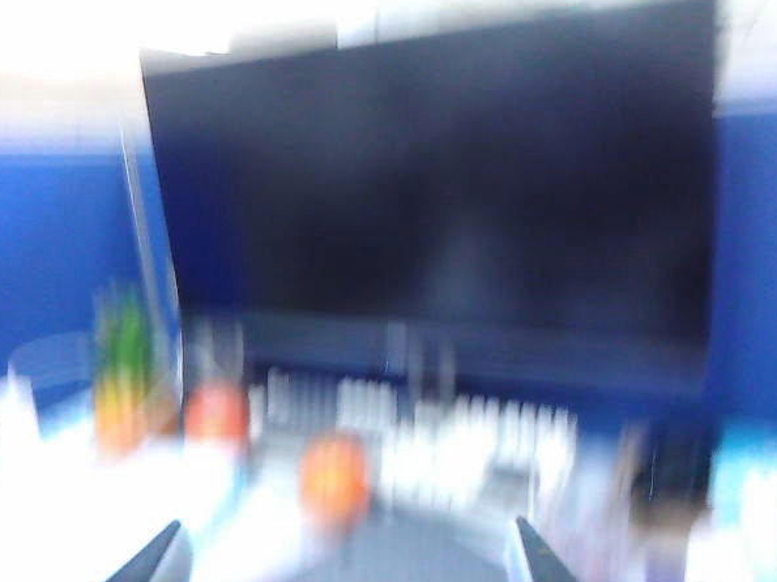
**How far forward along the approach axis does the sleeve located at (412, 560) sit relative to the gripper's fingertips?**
Around 9.9 inches to go.

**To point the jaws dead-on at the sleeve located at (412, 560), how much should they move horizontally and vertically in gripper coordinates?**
Shift 0.4 inches right and 14.6 inches down.

